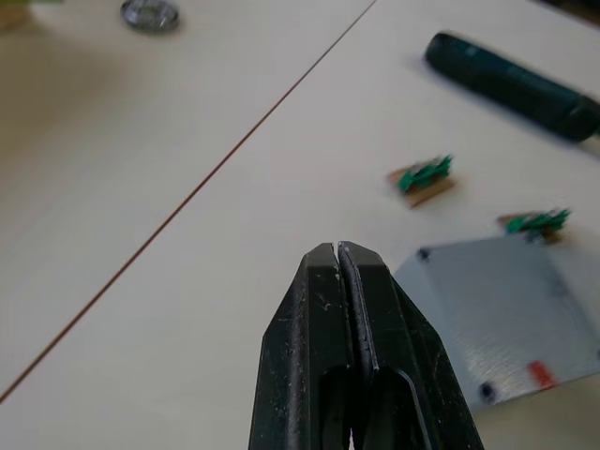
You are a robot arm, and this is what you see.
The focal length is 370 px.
### When you look at this picture and think about how far things are from the camera, which would you say is nearer, the point at (412, 62) or the point at (464, 311)?
point at (464, 311)

### From where this photo was taken, how far away is the point at (487, 77)? Report lengths in centimetres. Just the number.
33.3

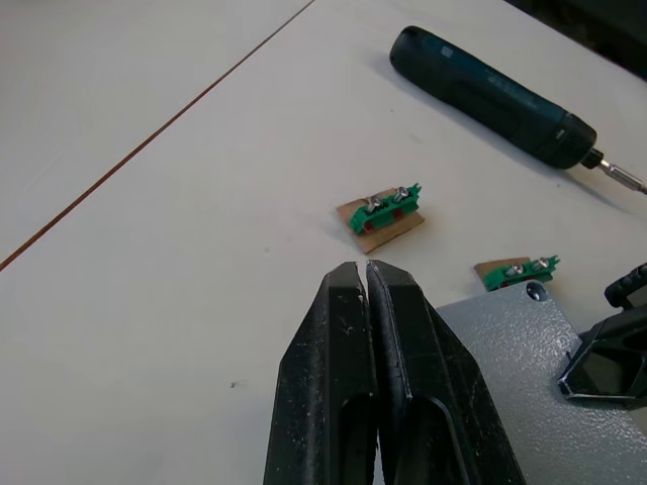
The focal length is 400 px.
### When you look at this picture and think about how far things are from the camera, which would you say is nearer, the point at (625, 278) or the point at (514, 137)?
point at (625, 278)

### From where this photo was taken, how far away is the point at (8, 239)? Report lengths in centimetres. Just the number.
15.5

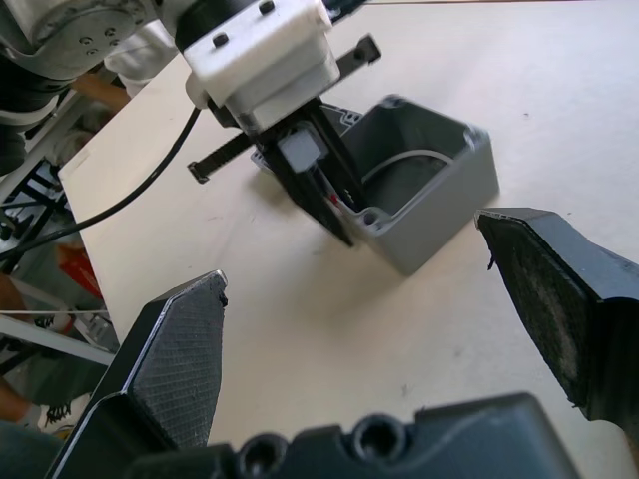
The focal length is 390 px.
### When you look at this picture and think about how far things are from the camera, which would you say is nearer, the point at (78, 171) or the point at (593, 263)?
point at (593, 263)

### From where this photo was taken, how far away is the point at (281, 289)? Report lengths in centimetres. Just the number.
23.0

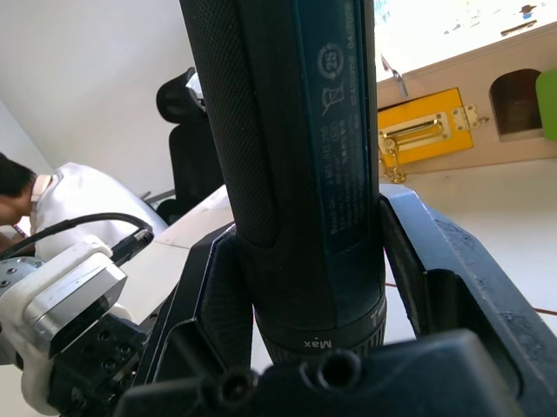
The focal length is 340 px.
### When you look at this picture and think about how far things are from the camera, which would you say is nearer, the point at (538, 48) or the point at (466, 189)?
point at (538, 48)

### From where this photo was taken, how far away is the point at (421, 95)? Report lengths in centimetres. Just the number.
34.9

